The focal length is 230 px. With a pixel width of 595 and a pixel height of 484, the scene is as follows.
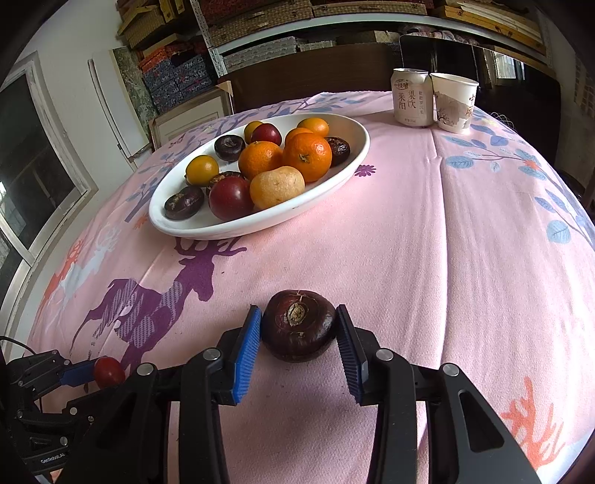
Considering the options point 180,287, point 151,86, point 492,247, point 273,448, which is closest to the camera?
point 273,448

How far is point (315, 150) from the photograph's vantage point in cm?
17.8

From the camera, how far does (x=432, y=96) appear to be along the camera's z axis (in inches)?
9.08

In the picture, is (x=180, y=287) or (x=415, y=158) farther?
(x=415, y=158)

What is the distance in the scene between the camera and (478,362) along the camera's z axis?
0.273 feet

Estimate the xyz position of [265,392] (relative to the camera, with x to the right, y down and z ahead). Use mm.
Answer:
(-18, 75, 107)

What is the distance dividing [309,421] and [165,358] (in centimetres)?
10.9

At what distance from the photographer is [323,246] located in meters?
0.17

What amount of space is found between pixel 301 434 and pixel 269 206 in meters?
0.15

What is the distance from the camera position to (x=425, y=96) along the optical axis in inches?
8.98

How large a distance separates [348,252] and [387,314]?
0.05 meters

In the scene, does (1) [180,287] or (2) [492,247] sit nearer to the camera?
(2) [492,247]

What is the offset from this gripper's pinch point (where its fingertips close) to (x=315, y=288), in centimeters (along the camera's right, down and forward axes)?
(0.9, -1.5, 1.5)

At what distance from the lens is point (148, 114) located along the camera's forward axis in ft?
3.61

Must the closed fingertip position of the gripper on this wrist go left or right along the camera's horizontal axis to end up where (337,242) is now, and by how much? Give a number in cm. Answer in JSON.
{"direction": "right", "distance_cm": 2.6}

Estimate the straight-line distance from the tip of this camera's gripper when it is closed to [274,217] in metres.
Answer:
0.07

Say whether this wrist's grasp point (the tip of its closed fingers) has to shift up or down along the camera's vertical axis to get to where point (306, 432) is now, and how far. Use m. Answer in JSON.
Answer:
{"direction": "down", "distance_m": 0.052}

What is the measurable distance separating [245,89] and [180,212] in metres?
1.11

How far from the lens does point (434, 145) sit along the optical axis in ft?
0.73

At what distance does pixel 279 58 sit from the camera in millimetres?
801

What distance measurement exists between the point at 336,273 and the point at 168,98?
164.5 centimetres

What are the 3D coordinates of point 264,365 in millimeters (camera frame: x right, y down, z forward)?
(-20, 63, 118)

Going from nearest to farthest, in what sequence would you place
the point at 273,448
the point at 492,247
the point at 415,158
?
the point at 273,448 → the point at 492,247 → the point at 415,158

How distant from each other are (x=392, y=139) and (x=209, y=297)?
10.83 inches

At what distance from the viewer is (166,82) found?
0.97 m

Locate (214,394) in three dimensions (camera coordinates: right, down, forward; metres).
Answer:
(-0.029, 0.048, 0.063)

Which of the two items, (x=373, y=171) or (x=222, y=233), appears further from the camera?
(x=373, y=171)
